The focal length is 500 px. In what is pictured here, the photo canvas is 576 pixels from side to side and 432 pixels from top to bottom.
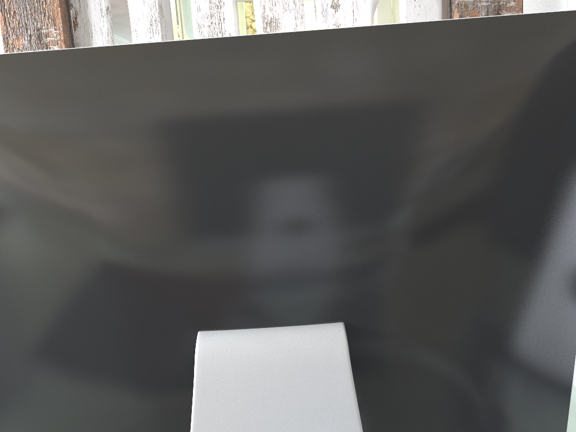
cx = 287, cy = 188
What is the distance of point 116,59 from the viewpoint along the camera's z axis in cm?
33

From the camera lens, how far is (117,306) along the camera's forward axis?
1.17 feet

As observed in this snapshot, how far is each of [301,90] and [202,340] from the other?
0.62ft

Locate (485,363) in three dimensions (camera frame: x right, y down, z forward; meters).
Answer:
(0.15, 0.13, 0.38)

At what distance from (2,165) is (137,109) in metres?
0.10

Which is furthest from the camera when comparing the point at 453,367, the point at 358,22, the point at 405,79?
the point at 358,22

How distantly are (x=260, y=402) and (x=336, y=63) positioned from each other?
9.2 inches

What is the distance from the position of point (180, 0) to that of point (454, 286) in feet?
7.53

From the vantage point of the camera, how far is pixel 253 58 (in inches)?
12.7

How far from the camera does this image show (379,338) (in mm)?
363

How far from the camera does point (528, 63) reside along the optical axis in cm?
32

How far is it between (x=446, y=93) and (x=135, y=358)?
0.95ft

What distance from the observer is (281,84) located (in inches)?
12.8

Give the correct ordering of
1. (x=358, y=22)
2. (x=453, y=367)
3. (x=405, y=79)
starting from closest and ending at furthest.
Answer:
1. (x=405, y=79)
2. (x=453, y=367)
3. (x=358, y=22)

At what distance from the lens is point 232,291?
1.15 ft

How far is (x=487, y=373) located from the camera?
1.26 ft

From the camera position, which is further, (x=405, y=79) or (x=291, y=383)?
(x=291, y=383)

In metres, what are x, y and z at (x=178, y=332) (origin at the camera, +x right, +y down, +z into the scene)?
(-0.08, 0.10, 0.36)

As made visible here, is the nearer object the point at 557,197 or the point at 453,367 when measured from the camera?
the point at 557,197

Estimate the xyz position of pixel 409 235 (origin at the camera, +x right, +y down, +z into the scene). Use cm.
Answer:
(8, 3, 34)

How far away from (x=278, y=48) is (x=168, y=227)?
0.14 meters

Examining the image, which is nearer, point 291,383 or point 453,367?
point 291,383

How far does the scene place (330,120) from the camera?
0.33 meters
